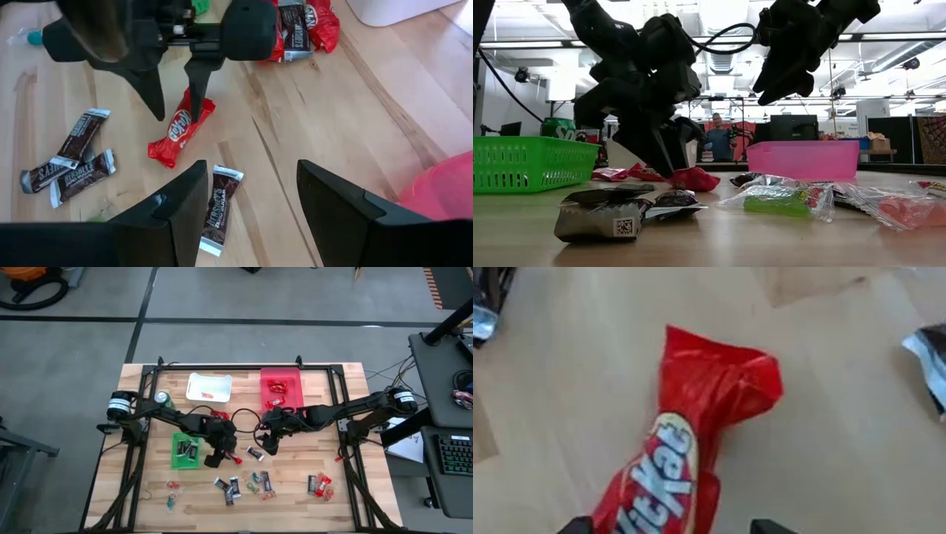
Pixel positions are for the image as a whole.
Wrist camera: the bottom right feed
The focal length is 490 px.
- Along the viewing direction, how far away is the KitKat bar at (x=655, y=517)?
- 9.5cm
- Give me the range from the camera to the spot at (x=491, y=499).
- 11.0cm
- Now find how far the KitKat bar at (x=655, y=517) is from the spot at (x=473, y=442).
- 5.3cm
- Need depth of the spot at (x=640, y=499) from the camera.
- 9.6cm
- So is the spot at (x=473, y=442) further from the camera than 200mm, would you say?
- nope
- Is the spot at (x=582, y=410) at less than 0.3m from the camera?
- yep
